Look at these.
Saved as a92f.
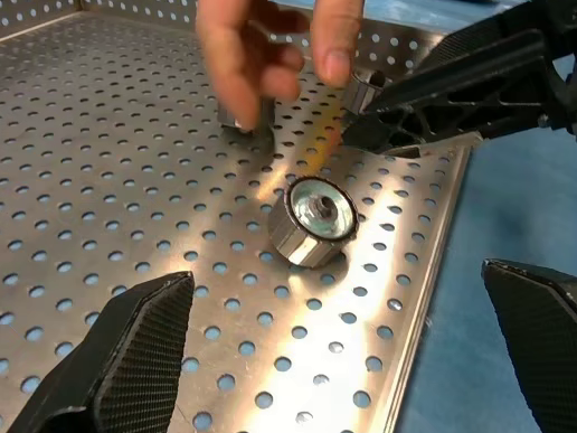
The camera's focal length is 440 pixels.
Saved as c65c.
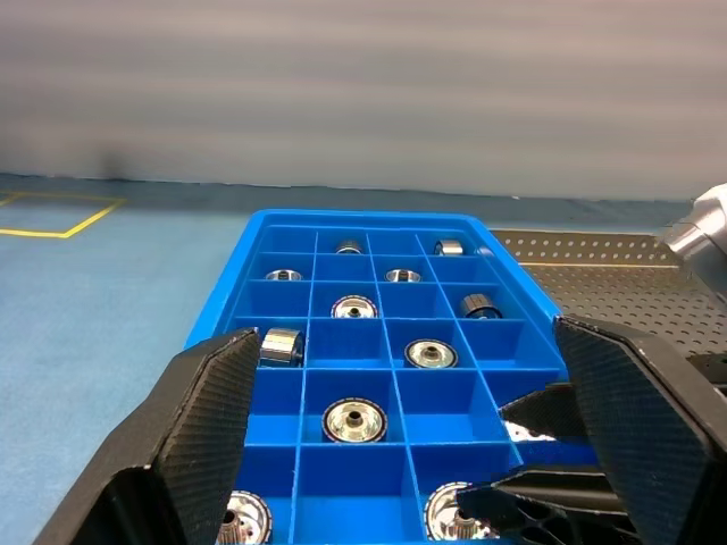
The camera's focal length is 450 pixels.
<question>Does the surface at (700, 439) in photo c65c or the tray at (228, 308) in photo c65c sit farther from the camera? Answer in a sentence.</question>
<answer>Depth comparison of the surface at (700, 439) in photo c65c and the tray at (228, 308) in photo c65c: the farther is the tray at (228, 308) in photo c65c.</answer>
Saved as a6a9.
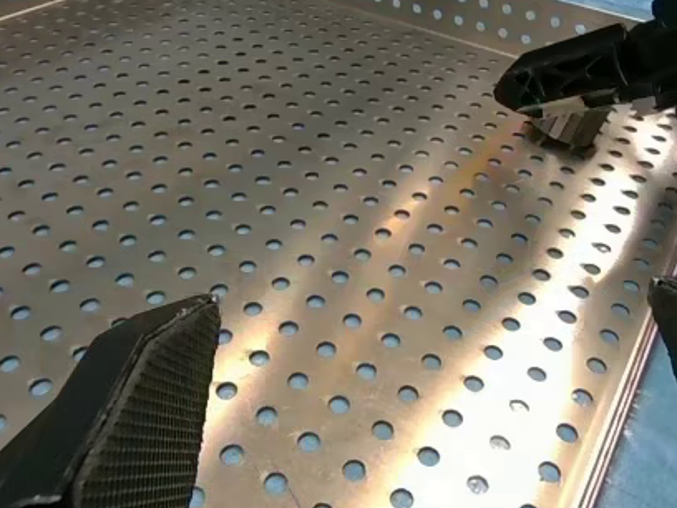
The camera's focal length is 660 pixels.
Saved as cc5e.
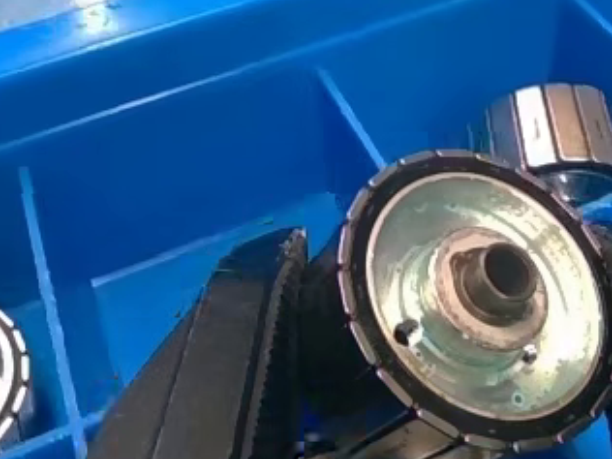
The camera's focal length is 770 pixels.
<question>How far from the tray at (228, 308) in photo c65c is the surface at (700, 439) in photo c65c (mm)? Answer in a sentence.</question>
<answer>Between the surface at (700, 439) in photo c65c and the tray at (228, 308) in photo c65c, the distance is 253 millimetres.</answer>
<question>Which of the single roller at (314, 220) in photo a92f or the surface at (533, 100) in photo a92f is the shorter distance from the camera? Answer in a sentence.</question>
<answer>In the comparison between the single roller at (314, 220) in photo a92f and the surface at (533, 100) in photo a92f, the closer to the camera is the surface at (533, 100) in photo a92f.</answer>
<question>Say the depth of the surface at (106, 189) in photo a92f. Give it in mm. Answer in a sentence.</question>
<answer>The estimated depth of the surface at (106, 189) in photo a92f from the camera is 224 millimetres.</answer>
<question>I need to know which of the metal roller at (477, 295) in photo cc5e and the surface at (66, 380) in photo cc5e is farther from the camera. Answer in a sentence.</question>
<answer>For the metal roller at (477, 295) in photo cc5e versus the surface at (66, 380) in photo cc5e, the deeper object is the surface at (66, 380) in photo cc5e.</answer>
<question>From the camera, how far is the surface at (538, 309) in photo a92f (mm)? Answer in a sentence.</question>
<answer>The distance between the lens and the surface at (538, 309) in photo a92f is 81 millimetres.</answer>
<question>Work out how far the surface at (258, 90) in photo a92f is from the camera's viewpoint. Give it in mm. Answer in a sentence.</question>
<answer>The depth of the surface at (258, 90) in photo a92f is 212 millimetres.</answer>
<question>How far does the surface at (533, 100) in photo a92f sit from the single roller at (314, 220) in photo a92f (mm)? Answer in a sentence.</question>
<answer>The direct distance between the single roller at (314, 220) in photo a92f and the surface at (533, 100) in photo a92f works out to 89 millimetres.</answer>
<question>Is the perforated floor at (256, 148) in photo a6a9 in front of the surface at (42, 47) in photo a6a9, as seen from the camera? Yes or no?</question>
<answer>Yes.</answer>
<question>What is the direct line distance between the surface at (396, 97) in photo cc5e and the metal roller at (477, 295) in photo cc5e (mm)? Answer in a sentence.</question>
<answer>The distance from the surface at (396, 97) in photo cc5e to the metal roller at (477, 295) in photo cc5e is 77 millimetres.</answer>
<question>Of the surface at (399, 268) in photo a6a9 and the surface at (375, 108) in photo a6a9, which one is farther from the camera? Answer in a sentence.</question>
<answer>Of the surface at (375, 108) in photo a6a9 and the surface at (399, 268) in photo a6a9, the more remote from the camera is the surface at (375, 108) in photo a6a9.</answer>
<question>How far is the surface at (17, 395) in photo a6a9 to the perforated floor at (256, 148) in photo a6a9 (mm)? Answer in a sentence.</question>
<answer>The perforated floor at (256, 148) in photo a6a9 lies at a distance from the surface at (17, 395) in photo a6a9 of about 148 millimetres.</answer>
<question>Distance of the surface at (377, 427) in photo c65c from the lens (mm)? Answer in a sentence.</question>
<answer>The camera depth at the surface at (377, 427) in photo c65c is 225 millimetres.</answer>
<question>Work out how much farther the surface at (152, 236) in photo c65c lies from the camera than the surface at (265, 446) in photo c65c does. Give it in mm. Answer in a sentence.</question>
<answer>The offset in depth of the surface at (152, 236) in photo c65c relative to the surface at (265, 446) in photo c65c is 293 millimetres.</answer>
